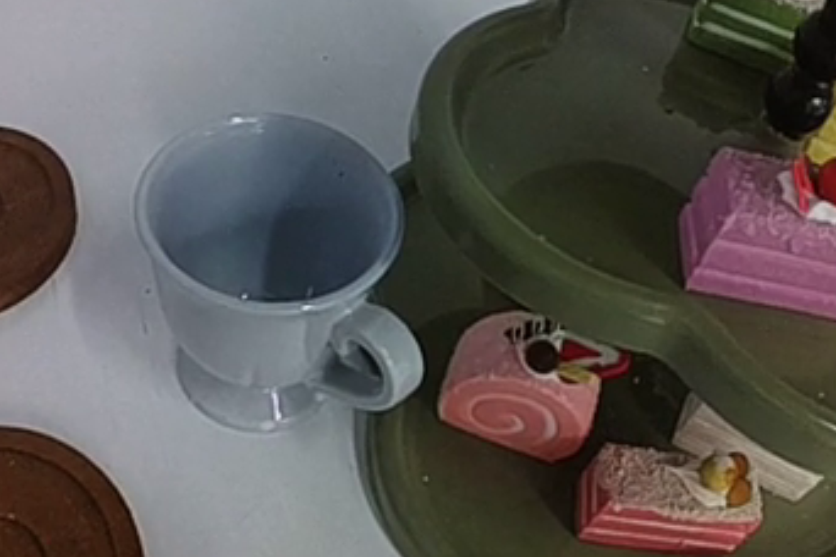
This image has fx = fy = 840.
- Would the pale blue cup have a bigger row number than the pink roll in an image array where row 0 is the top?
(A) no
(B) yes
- A
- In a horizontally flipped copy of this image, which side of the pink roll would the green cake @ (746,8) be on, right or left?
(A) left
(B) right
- A
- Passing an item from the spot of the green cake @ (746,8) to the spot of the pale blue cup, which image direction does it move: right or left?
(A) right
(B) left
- B
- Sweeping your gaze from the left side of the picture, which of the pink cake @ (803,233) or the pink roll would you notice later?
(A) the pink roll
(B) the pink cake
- B
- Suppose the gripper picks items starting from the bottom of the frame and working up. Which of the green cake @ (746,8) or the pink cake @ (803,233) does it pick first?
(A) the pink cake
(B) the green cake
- A
